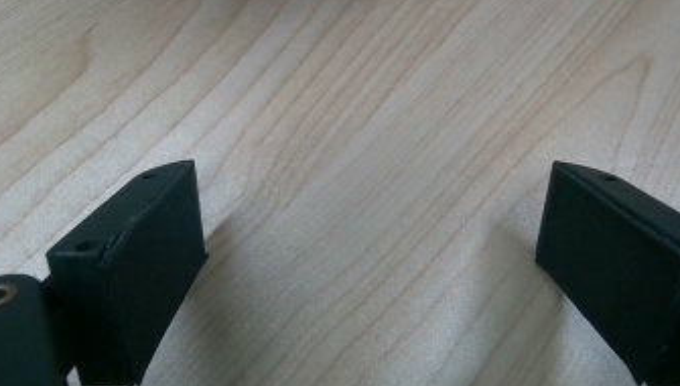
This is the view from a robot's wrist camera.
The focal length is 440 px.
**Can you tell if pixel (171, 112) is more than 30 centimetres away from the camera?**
No.

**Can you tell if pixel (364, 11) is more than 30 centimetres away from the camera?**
No.

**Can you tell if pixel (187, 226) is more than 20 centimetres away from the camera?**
No.

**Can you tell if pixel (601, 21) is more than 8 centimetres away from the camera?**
Yes.

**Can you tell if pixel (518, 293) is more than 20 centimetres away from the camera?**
No.

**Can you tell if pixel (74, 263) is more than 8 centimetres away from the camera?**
No.

